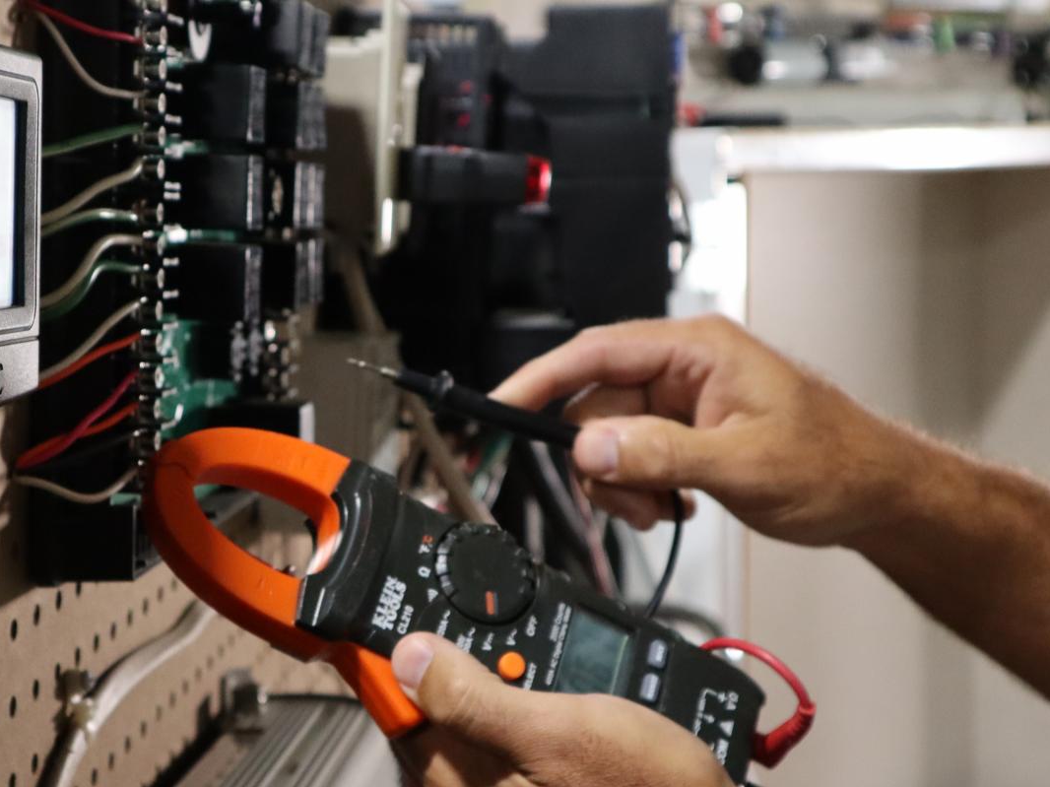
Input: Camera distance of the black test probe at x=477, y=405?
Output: roughly 69.3cm
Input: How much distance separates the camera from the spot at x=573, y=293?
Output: roughly 99.3cm
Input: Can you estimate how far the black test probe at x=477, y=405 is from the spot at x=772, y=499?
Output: roughly 11.0cm
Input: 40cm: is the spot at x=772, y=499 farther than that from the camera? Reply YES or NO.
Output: YES
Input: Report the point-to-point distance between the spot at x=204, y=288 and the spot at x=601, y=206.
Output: roughly 38.1cm
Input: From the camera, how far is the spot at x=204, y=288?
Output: roughly 65.0cm
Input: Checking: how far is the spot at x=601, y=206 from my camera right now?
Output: roughly 98.7cm
